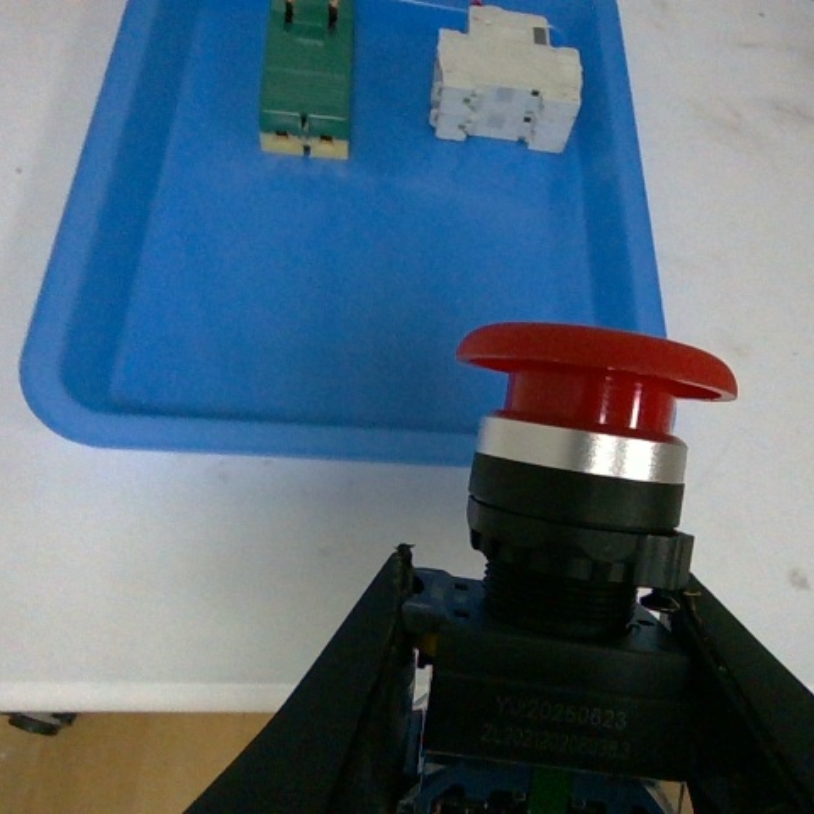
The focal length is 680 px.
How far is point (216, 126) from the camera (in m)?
0.34
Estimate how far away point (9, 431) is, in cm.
26.6
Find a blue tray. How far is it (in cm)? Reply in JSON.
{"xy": [245, 301], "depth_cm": 30.6}
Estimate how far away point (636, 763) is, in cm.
7.6
